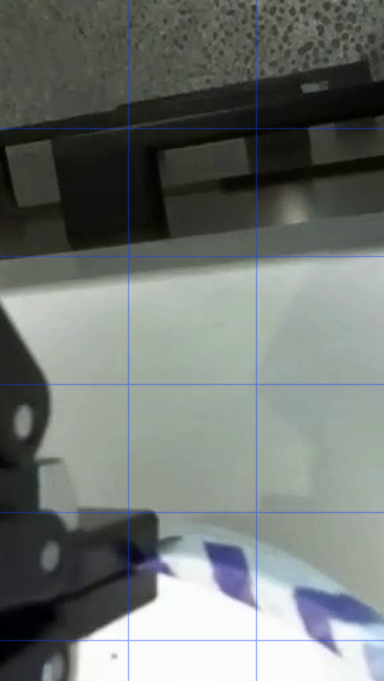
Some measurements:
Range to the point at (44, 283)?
226 mm
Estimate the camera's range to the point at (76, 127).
585 mm
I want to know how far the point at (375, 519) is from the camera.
215 mm
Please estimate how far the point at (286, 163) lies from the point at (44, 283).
110 mm
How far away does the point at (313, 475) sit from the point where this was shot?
217 mm
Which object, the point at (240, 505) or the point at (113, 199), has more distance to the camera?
The point at (113, 199)
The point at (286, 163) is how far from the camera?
305 mm
